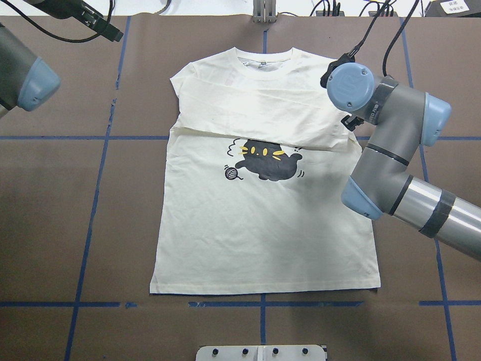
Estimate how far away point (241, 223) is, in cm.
81.7
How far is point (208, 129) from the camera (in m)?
0.894
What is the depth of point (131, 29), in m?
1.017
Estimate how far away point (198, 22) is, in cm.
102.8
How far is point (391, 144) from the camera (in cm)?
55.2
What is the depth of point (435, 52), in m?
0.995
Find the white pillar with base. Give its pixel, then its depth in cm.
(261, 352), 69.9 cm
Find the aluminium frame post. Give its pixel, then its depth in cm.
(264, 11), 99.1 cm
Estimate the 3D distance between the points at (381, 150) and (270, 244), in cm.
35.5
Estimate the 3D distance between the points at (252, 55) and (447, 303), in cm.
78.7
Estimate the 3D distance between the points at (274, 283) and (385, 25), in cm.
79.8
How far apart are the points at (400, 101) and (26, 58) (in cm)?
56.6
